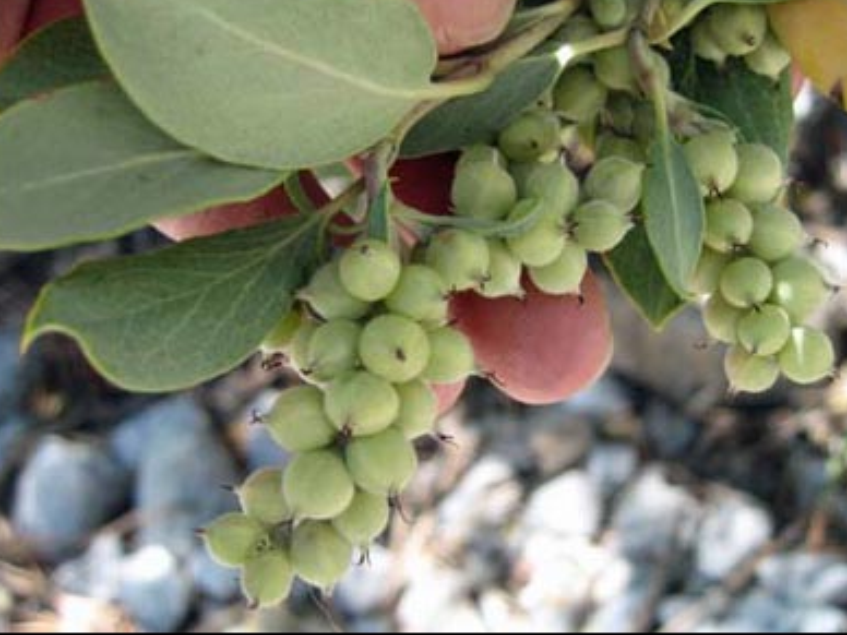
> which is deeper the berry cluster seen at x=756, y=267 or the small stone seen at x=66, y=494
the small stone
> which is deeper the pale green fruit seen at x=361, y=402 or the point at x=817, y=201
the point at x=817, y=201
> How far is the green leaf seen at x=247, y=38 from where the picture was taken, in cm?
25.2 centimetres
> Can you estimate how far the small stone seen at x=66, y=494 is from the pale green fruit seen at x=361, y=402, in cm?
42.2 centimetres
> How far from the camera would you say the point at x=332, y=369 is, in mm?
265 millimetres
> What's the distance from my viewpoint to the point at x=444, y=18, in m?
0.279 metres
